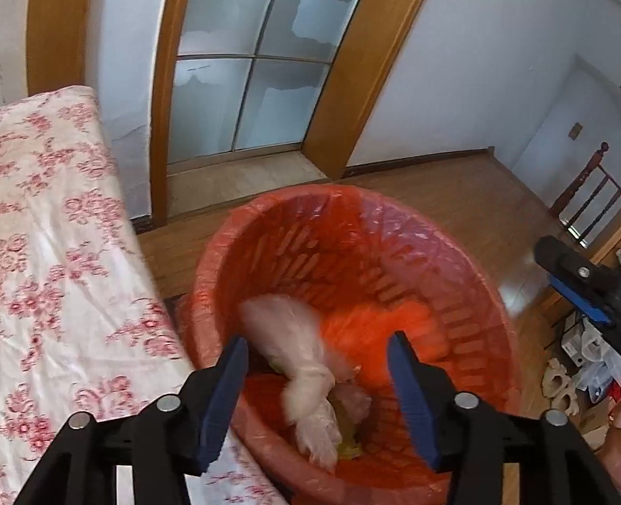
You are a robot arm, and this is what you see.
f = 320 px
The white crumpled bag at (305, 353) sits 27.3 centimetres from the camera.
The red slatted trash basket at (476, 332) sits 28.6 centimetres from the camera.
Pixel (539, 54) sits 208.7 centimetres from the camera.
Pixel (562, 75) sits 302.5 centimetres from the camera.
Pixel (541, 143) sits 362.8 centimetres from the camera.
Pixel (261, 291) sits 33.2 centimetres from the camera.
Of pixel (214, 360) and pixel (409, 13), the one in front from the camera's view is pixel (214, 360).
